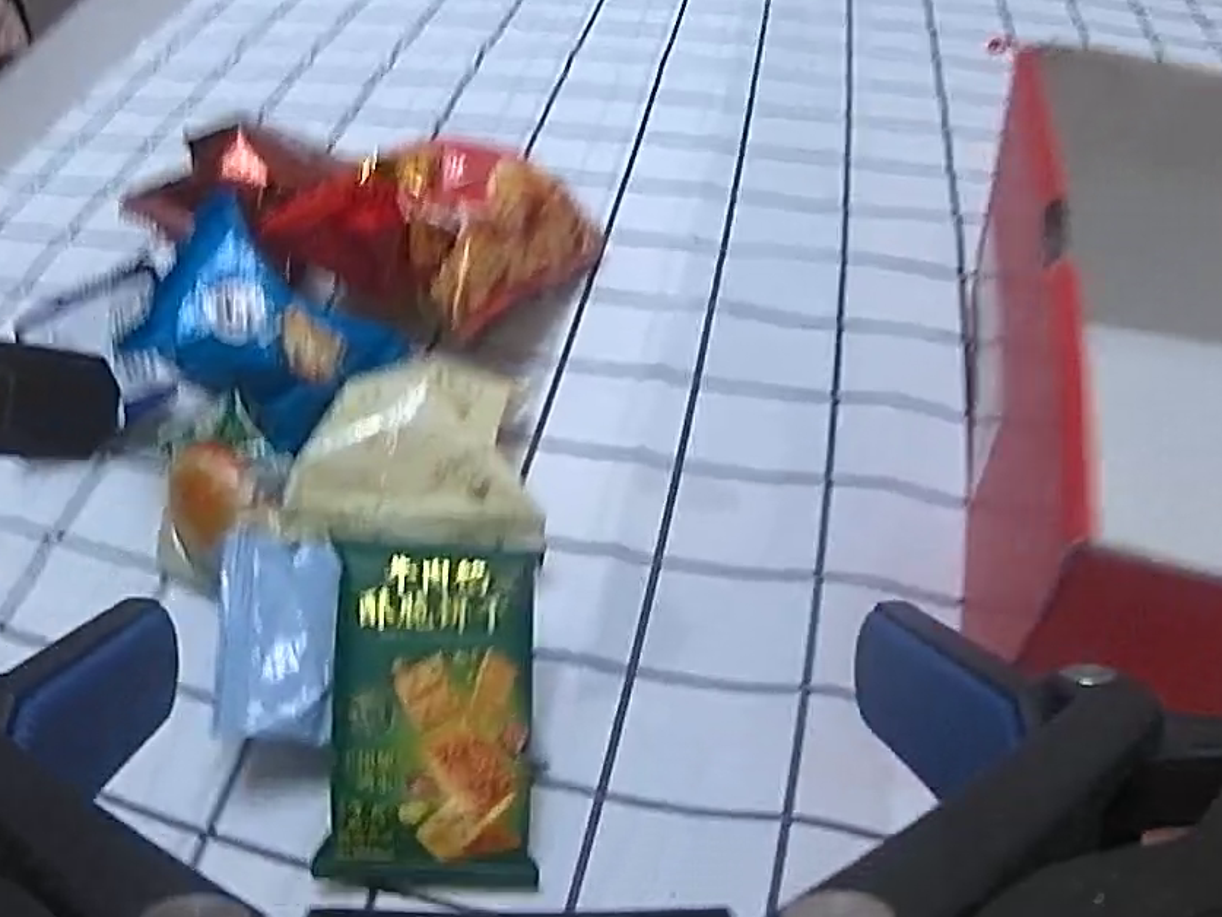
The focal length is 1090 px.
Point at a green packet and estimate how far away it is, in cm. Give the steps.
Position in the image: (435, 630)
Endpoints: (333, 711), (530, 717)
Apparent size = √((530 - 333)² + (717 - 711)²) = 197 px
Real size ≈ 4.8 cm
Distance from the camera = focal length · real size / apparent size = 1090 · 4.8 / 197 = 26.6 cm
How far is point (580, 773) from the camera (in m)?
0.269
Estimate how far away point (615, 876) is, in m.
0.246
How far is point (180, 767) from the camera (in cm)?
27.4
